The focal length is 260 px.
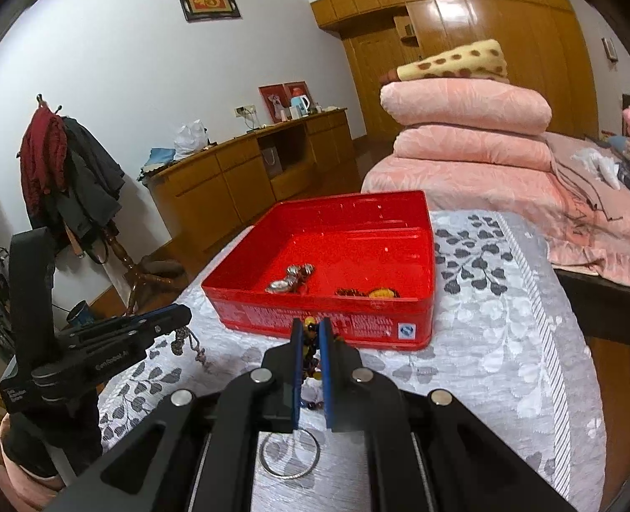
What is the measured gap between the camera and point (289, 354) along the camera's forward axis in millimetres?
91

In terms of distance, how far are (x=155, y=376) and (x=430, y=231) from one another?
369 mm

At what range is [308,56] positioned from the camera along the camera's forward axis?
2.57m

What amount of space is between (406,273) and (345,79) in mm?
3956

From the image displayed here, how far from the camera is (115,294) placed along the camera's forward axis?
4.638 ft

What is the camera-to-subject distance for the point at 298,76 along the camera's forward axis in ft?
8.26

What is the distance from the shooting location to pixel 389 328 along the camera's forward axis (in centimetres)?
20.6

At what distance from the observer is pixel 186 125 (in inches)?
56.18

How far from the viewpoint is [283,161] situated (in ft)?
7.21

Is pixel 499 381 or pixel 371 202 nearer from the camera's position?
pixel 499 381

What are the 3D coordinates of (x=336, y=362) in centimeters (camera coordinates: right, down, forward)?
(0.8, 3.8, 8.5)

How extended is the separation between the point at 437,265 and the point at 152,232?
198.1 centimetres

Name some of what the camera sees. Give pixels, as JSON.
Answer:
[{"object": "thin silver bangle", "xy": [290, 454]}]

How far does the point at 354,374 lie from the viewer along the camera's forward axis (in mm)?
76

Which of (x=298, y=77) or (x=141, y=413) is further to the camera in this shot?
(x=298, y=77)

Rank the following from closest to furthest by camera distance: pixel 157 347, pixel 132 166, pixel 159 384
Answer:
pixel 159 384 < pixel 157 347 < pixel 132 166

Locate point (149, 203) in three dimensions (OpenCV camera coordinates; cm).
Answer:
(-124.7, -41.2, 162.3)

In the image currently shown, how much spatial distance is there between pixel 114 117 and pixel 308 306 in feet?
6.68
